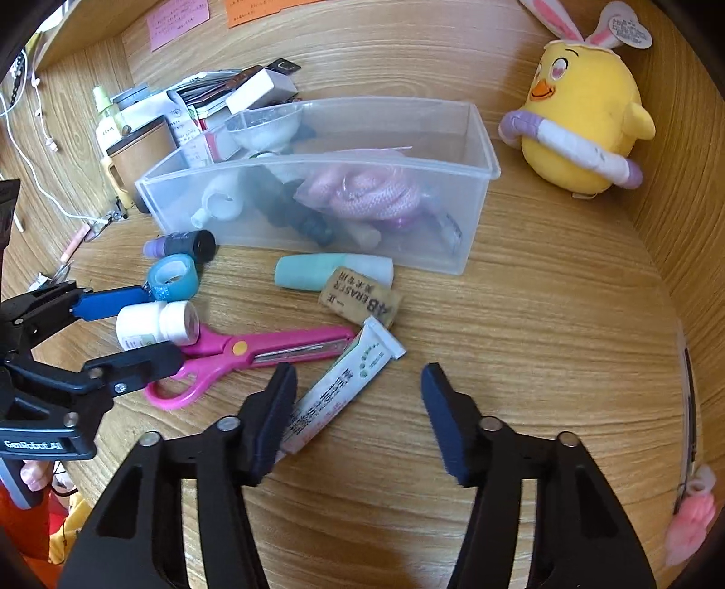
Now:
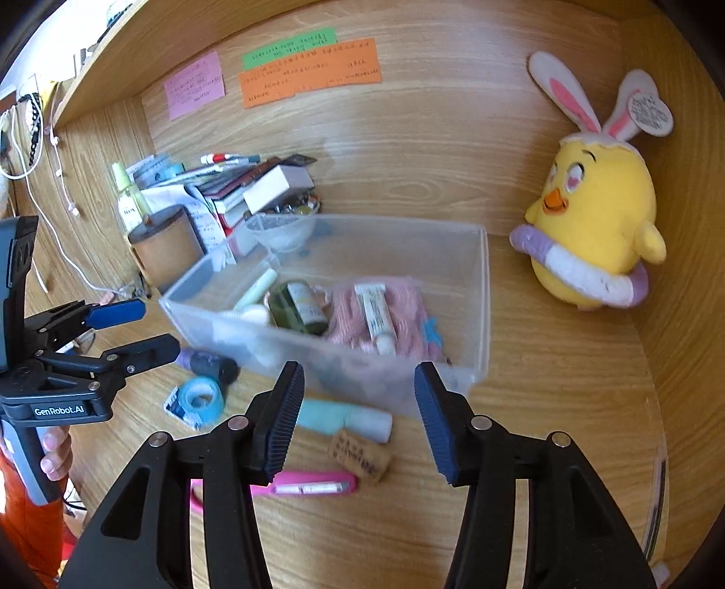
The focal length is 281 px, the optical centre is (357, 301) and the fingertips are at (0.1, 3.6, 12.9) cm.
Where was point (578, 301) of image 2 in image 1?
[573, 183]
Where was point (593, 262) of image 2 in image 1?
[585, 136]
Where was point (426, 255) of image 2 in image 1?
[416, 131]
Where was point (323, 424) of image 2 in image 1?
[312, 278]
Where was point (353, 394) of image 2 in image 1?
[346, 246]
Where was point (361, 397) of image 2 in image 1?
[355, 248]
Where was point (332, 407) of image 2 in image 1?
[323, 257]
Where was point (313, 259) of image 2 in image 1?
[298, 151]
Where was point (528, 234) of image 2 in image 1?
[517, 114]
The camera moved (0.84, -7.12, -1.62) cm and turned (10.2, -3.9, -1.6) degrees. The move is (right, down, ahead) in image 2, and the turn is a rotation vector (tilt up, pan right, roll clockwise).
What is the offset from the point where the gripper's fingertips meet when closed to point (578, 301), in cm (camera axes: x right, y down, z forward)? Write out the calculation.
In image 1: (573, 183)
Lens distortion: too large to triangulate
Depth ≈ 20.3 cm
Right of the camera ≈ 20.7 cm
Down from the camera ≈ 0.0 cm
Offset = (right, down, depth) − fingertips = (20.7, 0.0, 20.3) − (0.1, 3.6, 12.9) = (20.6, -3.6, 7.4) cm
Is that point where the fingertips would close? no
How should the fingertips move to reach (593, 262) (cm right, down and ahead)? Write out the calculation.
In image 1: (585, 136)
Lens distortion: too large to triangulate
Depth ≈ 16.5 cm
Right of the camera ≈ 19.1 cm
Down from the camera ≈ -3.2 cm
Offset = (right, down, depth) − fingertips = (19.1, -3.2, 16.5) − (0.1, 3.6, 12.9) = (19.0, -6.8, 3.6) cm
Is that point where the fingertips would close? no
